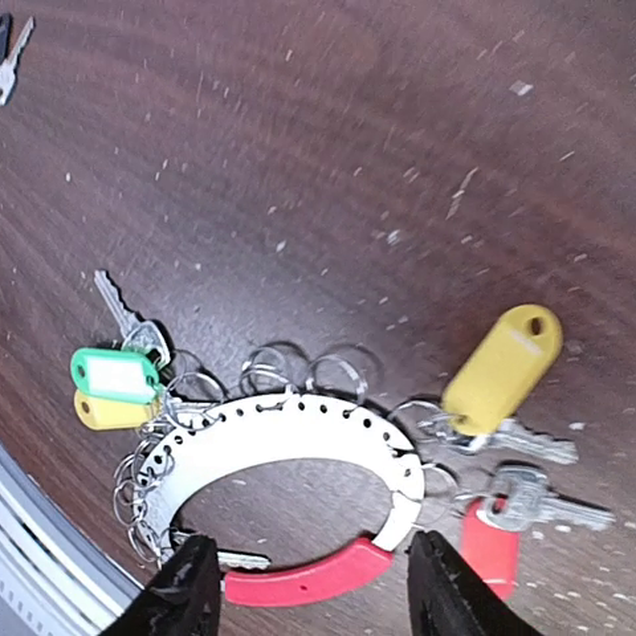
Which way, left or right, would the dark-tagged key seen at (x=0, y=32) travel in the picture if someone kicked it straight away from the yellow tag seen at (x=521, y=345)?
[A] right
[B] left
[B] left
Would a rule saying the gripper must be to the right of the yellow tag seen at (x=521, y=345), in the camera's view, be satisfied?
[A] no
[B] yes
[A] no
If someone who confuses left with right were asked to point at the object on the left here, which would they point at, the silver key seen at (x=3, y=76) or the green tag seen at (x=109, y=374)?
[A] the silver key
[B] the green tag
[B] the green tag
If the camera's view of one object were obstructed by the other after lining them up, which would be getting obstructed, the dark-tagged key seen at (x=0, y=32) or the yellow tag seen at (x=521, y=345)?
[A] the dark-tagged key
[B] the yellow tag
[A] the dark-tagged key
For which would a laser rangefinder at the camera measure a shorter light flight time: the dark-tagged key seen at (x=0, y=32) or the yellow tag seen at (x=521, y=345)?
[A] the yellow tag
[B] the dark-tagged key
[A] the yellow tag
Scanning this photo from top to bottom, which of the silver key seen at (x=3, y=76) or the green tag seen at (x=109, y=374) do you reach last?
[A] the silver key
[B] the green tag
[B] the green tag
